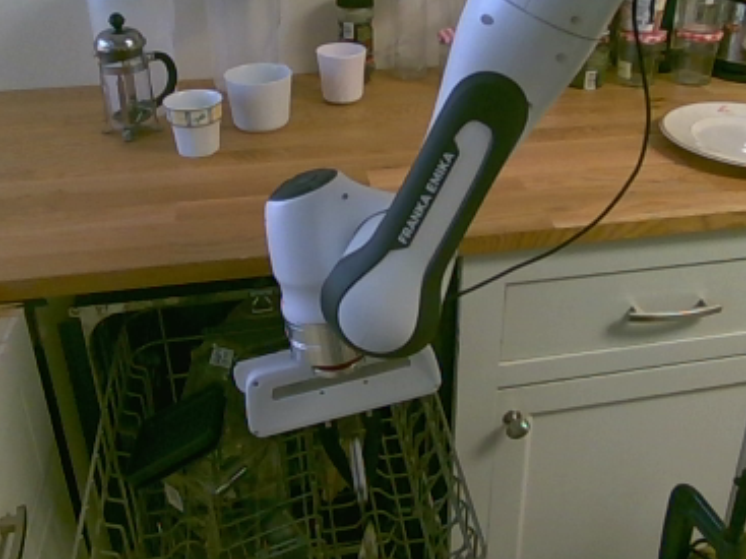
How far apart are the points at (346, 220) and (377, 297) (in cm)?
12.0
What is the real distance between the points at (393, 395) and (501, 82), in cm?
37.5
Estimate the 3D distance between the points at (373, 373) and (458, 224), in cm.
26.1
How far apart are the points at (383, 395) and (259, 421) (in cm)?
12.6
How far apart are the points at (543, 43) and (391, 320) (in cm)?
24.5
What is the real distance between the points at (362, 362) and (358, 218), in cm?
16.2
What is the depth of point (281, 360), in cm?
80.2
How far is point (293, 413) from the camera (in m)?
0.811
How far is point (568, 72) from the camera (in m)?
0.636
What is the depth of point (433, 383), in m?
0.832
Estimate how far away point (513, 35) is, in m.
0.618
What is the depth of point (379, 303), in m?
0.642
